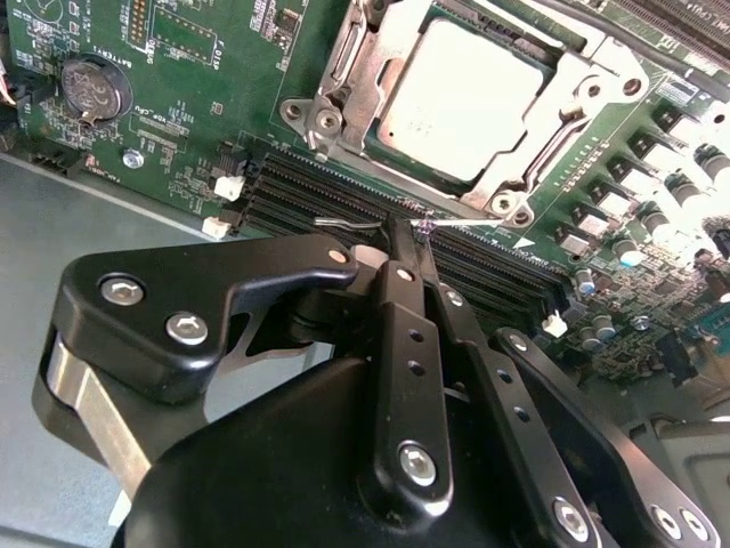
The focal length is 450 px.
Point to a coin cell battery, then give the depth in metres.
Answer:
(92, 86), 0.152 metres

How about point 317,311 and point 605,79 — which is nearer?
point 317,311

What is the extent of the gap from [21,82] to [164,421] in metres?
0.148

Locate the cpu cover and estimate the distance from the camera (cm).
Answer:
(355, 80), 14.2 cm

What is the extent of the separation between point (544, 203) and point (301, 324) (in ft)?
0.364

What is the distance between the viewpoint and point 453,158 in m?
0.154

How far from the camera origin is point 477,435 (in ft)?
0.274

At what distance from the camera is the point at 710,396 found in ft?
0.641

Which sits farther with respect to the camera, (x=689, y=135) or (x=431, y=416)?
(x=689, y=135)

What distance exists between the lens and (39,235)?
0.528 ft

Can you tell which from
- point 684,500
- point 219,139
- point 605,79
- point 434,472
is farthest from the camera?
point 219,139

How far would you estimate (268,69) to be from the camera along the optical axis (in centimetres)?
14.9

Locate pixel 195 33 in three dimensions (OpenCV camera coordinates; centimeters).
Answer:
(-5.4, -7.6, 14.4)

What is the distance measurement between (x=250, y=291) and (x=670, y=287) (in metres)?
0.183

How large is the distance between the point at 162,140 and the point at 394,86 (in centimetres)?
9.1

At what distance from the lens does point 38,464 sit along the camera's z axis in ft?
0.380

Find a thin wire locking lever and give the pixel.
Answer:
(340, 223)

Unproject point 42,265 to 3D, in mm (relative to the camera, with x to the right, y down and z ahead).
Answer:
(-111, -2, 154)

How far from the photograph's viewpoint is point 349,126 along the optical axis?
0.496 ft

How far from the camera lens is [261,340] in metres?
0.105
